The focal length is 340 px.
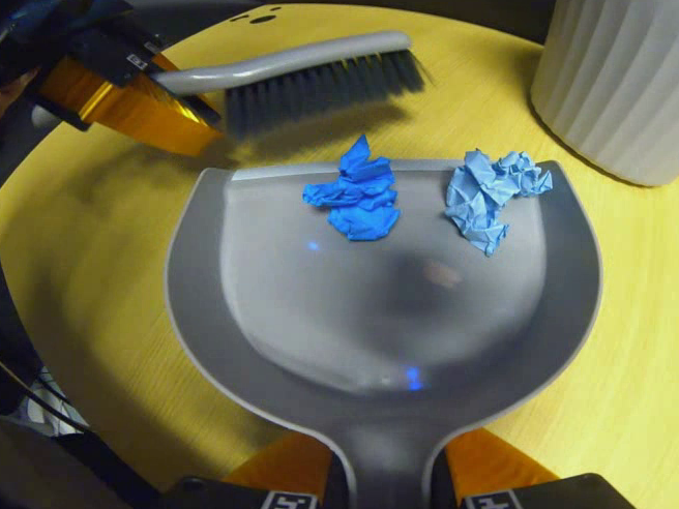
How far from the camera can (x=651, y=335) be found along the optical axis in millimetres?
164

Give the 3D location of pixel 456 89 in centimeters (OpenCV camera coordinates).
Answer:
(12.3, -21.0, 30.8)

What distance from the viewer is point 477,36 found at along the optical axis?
1.240ft

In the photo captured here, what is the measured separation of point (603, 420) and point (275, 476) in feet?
0.709

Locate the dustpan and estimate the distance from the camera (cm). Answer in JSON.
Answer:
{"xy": [382, 321], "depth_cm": 16.2}

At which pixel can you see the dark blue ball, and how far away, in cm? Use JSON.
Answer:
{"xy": [353, 193], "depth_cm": 17.9}

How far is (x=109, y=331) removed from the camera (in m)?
0.224

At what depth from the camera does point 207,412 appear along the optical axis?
189 mm

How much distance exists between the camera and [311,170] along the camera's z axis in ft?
0.616

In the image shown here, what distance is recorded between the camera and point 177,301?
0.452ft

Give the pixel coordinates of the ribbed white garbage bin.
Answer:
[646, 72]

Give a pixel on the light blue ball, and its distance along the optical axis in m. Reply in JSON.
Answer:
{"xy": [491, 191], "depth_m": 0.163}

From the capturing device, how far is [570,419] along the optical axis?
5.97 inches

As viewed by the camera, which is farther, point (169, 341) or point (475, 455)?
point (169, 341)

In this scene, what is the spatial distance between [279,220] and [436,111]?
0.215 metres

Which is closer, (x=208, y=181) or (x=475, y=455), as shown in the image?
(x=475, y=455)

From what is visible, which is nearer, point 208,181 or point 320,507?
point 320,507

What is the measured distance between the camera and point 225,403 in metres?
0.191

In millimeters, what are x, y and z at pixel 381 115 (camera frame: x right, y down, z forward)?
(37, -154, 295)

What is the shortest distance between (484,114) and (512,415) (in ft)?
1.012

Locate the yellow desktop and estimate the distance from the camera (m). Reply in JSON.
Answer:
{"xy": [651, 321], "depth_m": 0.169}

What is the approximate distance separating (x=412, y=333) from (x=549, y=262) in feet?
0.283
